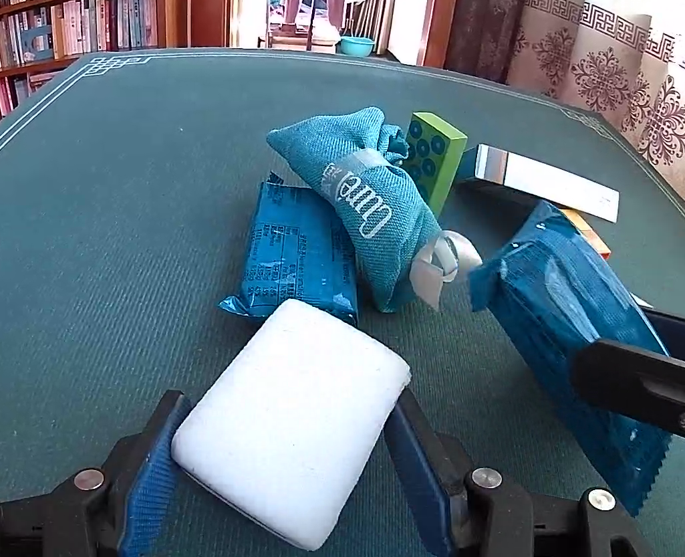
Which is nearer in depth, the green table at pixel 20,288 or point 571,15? the green table at pixel 20,288
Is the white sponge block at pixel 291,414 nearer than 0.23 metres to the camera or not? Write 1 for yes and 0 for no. 1
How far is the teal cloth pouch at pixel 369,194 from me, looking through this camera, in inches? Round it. 6 inches
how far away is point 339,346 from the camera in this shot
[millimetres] 112 millimetres
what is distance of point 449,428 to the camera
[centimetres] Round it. 14 centimetres
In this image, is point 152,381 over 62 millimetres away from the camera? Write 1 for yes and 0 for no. 1
